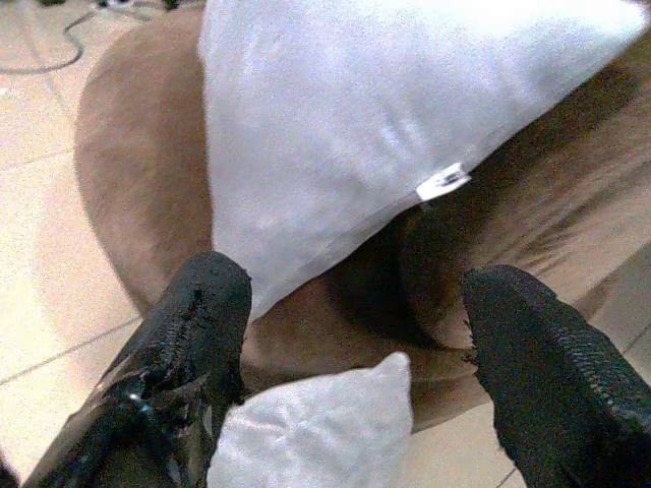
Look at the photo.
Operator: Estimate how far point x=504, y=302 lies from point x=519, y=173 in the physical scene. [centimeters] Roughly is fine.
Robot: Roughly 17cm in a straight line.
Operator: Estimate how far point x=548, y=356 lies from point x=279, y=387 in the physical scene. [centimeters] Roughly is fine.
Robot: Roughly 28cm in a straight line.
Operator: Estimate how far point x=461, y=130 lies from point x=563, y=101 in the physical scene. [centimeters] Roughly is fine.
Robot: Roughly 6cm in a straight line.
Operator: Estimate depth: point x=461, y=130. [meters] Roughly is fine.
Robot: Maybe 0.22m.
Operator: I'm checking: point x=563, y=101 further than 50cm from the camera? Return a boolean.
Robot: False
